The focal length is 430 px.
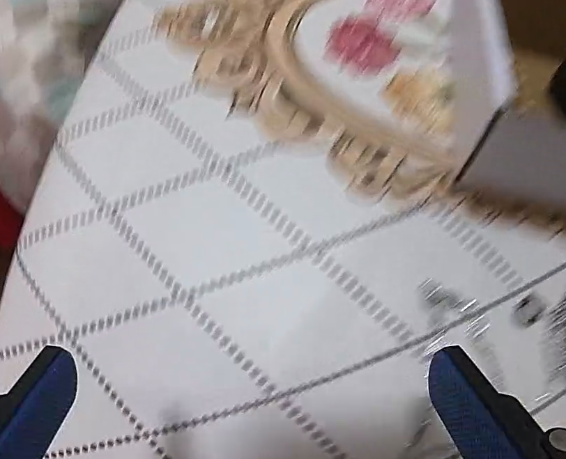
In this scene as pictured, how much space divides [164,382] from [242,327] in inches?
1.72

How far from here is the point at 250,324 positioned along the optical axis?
18.6 cm

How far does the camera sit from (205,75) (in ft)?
0.769

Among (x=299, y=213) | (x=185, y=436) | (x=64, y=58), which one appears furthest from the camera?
(x=64, y=58)

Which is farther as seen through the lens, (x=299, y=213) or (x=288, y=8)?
(x=288, y=8)

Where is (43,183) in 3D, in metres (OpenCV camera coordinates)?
(-0.136, -0.026, 0.216)

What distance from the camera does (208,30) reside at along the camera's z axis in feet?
0.811

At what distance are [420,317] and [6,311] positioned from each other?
8.23 inches

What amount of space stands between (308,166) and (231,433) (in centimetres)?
13.1

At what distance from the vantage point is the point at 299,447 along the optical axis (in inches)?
6.55

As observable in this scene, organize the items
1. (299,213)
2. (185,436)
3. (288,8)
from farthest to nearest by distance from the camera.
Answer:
(288,8) → (299,213) → (185,436)

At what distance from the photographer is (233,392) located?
0.577 feet

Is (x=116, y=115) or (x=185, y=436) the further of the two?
(x=116, y=115)

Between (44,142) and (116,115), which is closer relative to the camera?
(116,115)

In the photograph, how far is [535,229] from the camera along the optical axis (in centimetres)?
19.3

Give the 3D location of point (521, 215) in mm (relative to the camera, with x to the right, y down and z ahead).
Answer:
(123, -7, 196)

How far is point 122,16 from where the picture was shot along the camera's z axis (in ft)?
0.851

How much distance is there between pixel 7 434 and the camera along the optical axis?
6.4cm

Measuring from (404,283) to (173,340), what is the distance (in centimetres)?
10.8

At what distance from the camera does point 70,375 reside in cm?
9.8

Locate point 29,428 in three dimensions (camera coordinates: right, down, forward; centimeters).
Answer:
(-5.4, 4.4, 7.4)

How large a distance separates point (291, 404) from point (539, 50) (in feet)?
0.843

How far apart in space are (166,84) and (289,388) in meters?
0.179
